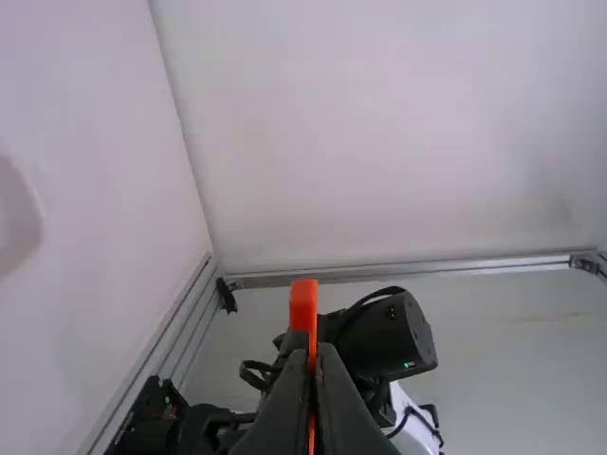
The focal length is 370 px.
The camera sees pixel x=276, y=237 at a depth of 102 cm.
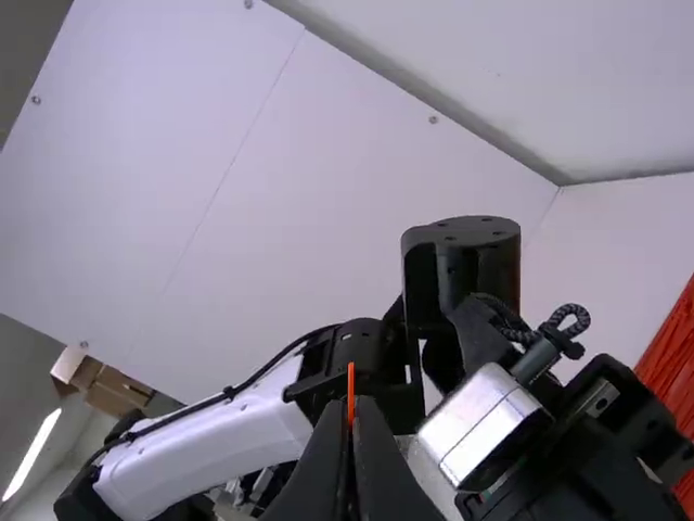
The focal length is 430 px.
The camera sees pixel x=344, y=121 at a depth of 84 cm.
